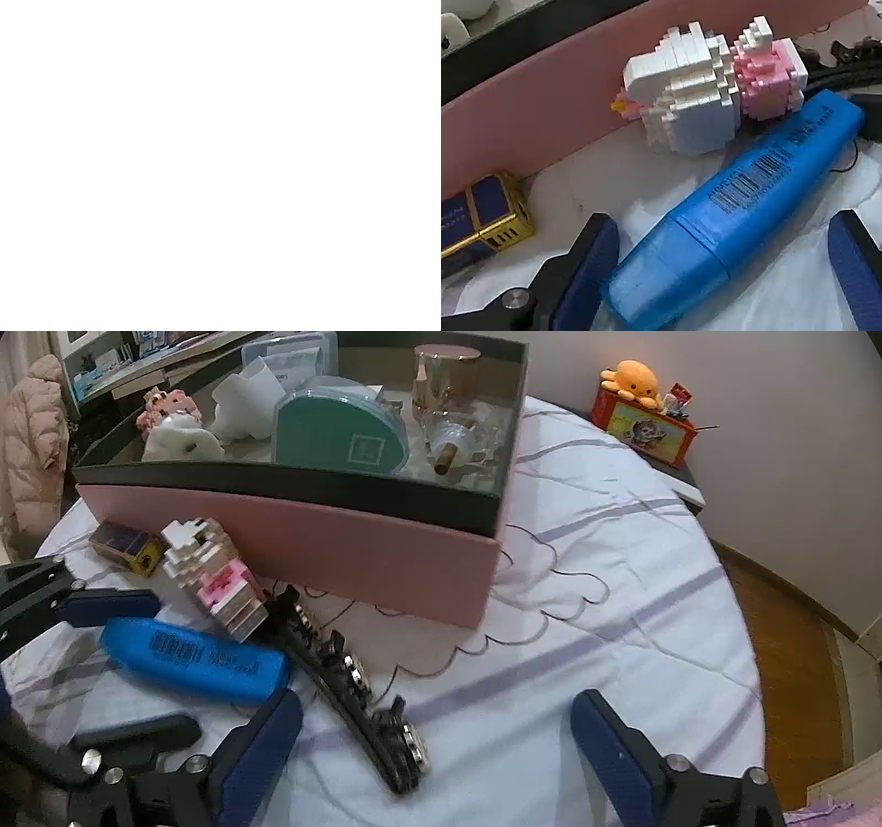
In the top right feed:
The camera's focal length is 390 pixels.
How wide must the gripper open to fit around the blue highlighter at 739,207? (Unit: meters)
Maybe 0.025m.
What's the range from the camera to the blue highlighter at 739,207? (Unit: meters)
Roughly 0.108m from the viewpoint.
